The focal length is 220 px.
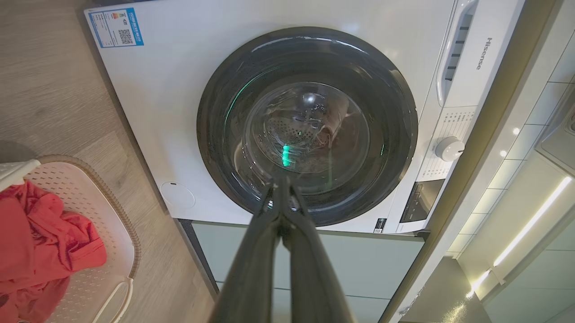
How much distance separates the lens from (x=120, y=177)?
1.842ft

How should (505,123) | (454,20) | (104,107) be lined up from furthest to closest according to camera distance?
(104,107) → (505,123) → (454,20)

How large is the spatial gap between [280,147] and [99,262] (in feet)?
1.428

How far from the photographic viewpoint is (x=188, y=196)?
2.169 ft

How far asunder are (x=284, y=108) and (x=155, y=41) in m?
0.291

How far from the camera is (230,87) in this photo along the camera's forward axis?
0.436 m

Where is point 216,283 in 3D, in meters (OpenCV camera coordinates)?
(-0.317, 0.588, 0.989)

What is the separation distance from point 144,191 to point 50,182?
1.012ft

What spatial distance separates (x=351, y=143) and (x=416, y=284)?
67.8 centimetres

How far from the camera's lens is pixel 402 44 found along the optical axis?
1.244ft

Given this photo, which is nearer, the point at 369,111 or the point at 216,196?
the point at 369,111

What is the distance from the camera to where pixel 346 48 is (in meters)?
0.371

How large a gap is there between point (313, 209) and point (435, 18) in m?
0.475

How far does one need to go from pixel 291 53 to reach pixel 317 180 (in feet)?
1.036

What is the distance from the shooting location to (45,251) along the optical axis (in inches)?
12.98

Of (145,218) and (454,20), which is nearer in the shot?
(454,20)

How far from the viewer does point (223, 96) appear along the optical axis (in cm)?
44.6

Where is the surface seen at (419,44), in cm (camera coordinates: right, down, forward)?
(23.3, -19.5, 37.7)

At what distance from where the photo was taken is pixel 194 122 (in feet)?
1.689

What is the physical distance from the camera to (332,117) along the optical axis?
0.485 meters

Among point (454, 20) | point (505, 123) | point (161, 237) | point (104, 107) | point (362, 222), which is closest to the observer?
point (454, 20)

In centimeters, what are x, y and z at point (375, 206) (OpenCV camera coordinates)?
(24.1, 14.0, 59.3)

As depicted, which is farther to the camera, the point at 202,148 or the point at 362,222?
the point at 362,222
